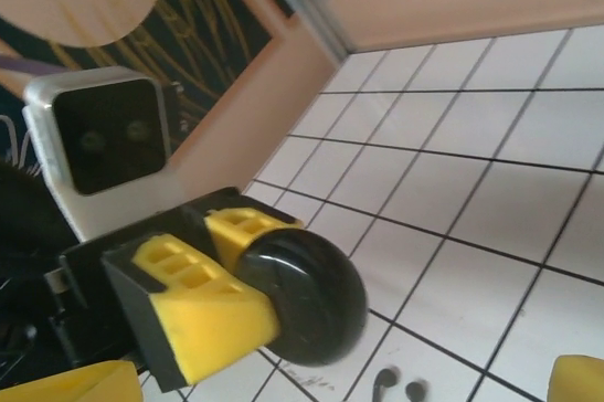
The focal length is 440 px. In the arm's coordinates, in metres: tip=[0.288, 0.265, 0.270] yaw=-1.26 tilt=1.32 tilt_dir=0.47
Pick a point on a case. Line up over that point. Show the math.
Case: pixel (302, 294)
Where the gripper would land: below the image
Error right in the image ≈ -0.019 m
Error up in the image ≈ 0.036 m
Image right, in the arm's axes = (cos(yaw), sin(yaw)) = (cos(-1.26), sin(-1.26)) = (0.306, -0.952)
Image up, in the arm's axes = (-sin(yaw), cos(yaw)) = (0.952, 0.306)
Move = error right × image right + error up × image up = -0.019 × (0.306, -0.952) + 0.036 × (0.952, 0.306) = (0.028, 0.029) m
Target = tip + move = (0.288, 0.265) + (0.028, 0.029) = (0.316, 0.294) m
Length of the move = √(0.028² + 0.029²) = 0.040 m
Lined up before moving (within 0.02 m)? 0.040 ≥ 0.02, so no
